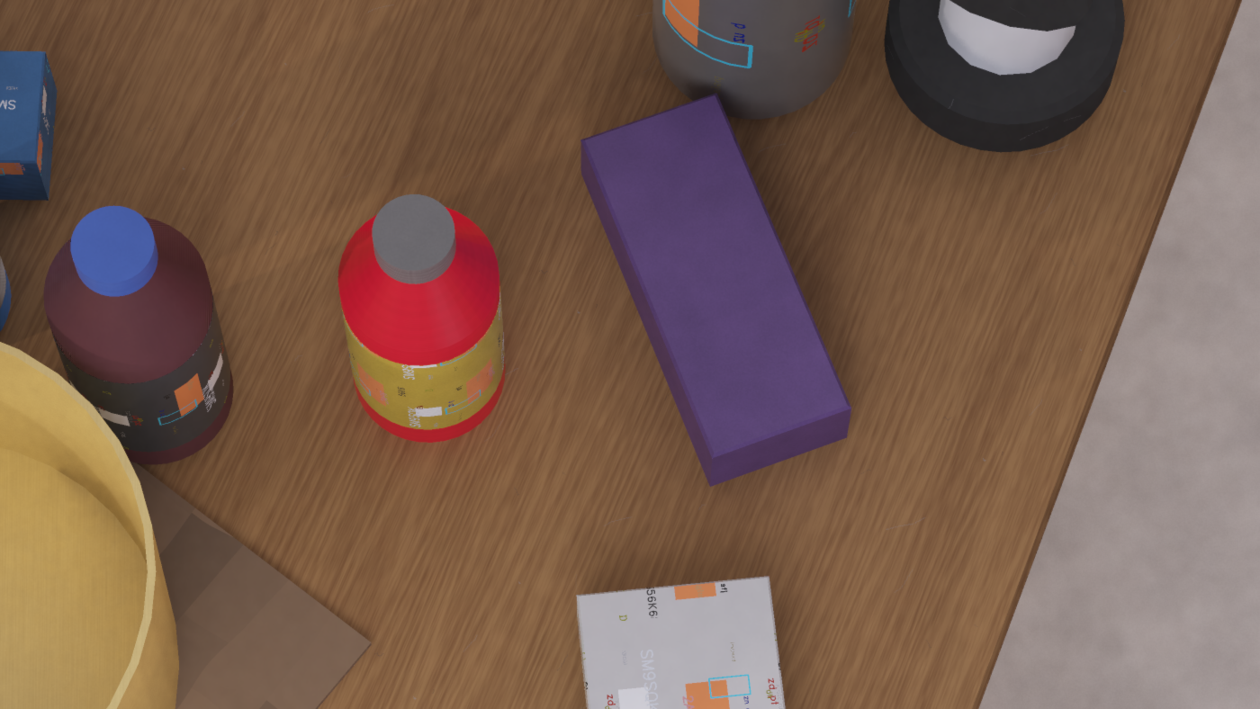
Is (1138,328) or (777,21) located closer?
(777,21)

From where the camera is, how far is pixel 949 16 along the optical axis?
1.60 m

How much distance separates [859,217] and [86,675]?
35.6 cm

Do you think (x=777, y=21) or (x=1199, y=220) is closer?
(x=777, y=21)

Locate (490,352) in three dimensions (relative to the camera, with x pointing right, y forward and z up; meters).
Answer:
(-0.053, 1.540, 0.001)

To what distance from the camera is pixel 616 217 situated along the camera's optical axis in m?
1.59

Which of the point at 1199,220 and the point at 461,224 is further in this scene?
the point at 1199,220

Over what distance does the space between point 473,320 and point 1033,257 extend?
25.1 centimetres

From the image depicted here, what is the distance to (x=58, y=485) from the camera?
1.57m

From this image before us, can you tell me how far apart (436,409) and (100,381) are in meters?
0.13

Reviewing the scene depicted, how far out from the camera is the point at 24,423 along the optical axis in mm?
1542

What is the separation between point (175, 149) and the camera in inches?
64.34

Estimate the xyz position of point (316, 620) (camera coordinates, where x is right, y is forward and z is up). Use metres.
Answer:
(-0.121, 1.560, -0.102)

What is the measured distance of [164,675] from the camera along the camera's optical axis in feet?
4.92

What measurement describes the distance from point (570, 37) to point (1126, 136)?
0.23 meters

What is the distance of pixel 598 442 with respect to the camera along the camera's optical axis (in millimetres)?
1590

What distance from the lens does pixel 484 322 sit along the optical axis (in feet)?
4.94
